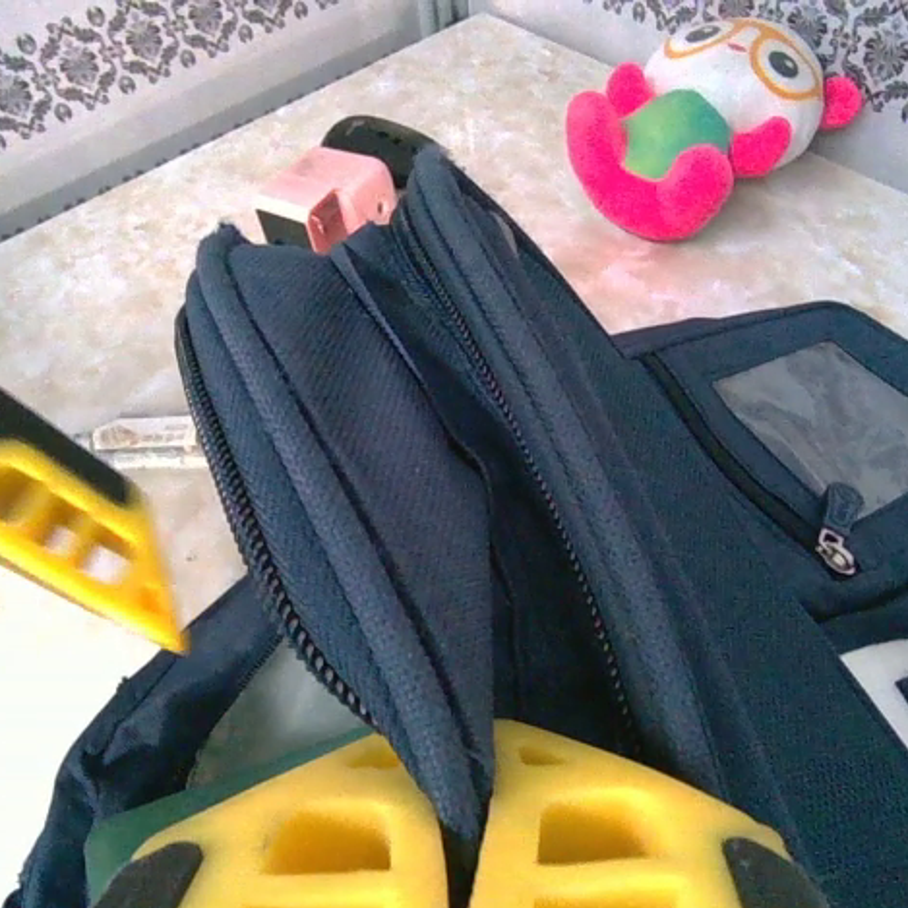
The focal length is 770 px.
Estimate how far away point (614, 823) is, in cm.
7.0
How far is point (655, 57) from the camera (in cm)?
52.0
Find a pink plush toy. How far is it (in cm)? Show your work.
Position in the image: (730, 101)
Opposite edges: (591, 197), (804, 43)
Span in the image = sqrt((804 - 591)^2 + (197 - 43)^2) = 263 px
Actual span: about 17.5 cm
Distance from the camera = focal length * actual span / span in the image = 770 * 17.5 / 263 = 51.2 cm
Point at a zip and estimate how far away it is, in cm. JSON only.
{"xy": [231, 484], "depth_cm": 8.4}
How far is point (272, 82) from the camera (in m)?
0.734
